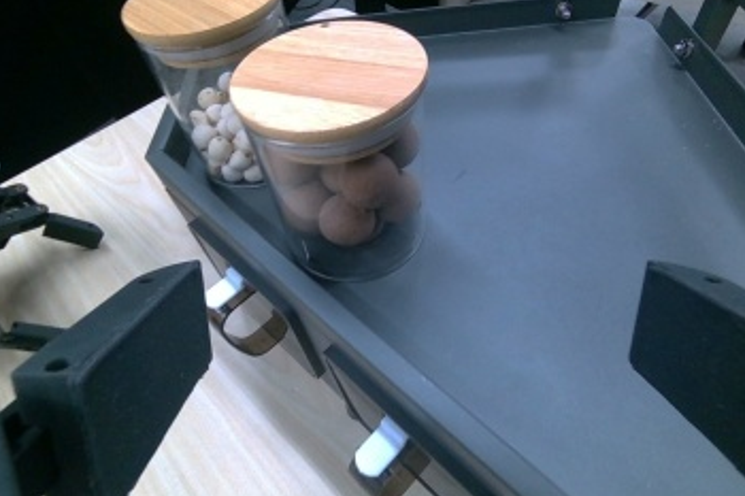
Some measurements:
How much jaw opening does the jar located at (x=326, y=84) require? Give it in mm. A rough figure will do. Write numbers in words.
Fifty-seven millimetres
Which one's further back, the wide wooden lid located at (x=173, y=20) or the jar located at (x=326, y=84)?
The wide wooden lid
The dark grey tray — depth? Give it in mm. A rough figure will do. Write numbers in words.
Two hundred twenty-nine millimetres
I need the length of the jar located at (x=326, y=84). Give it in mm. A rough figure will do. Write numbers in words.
One hundred three millimetres
